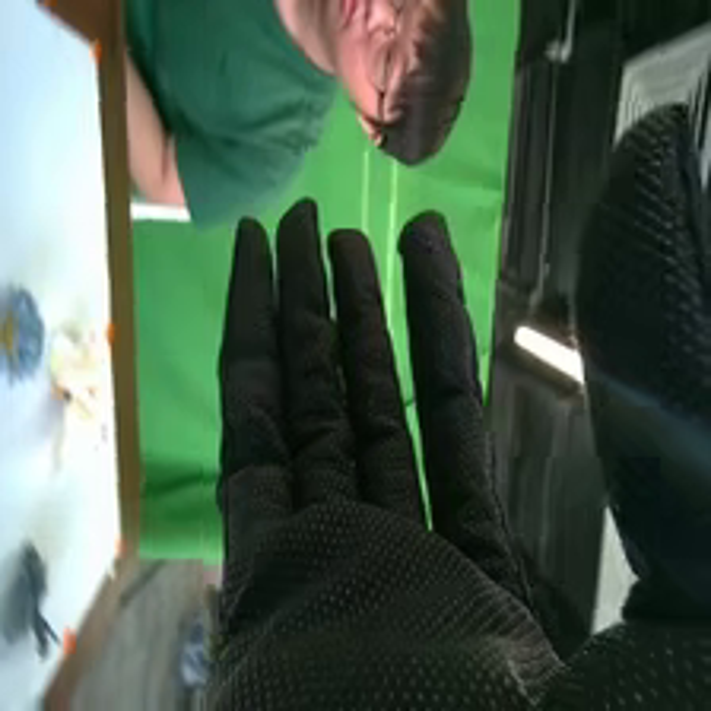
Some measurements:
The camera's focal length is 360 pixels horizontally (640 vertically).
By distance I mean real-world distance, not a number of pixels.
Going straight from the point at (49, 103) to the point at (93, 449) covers 17 centimeters.
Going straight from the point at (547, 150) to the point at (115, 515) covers 256 centimeters.
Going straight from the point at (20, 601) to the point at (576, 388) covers 229 centimeters.
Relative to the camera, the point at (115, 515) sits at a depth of 37 centimeters.
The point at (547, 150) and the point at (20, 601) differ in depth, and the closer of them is the point at (20, 601).
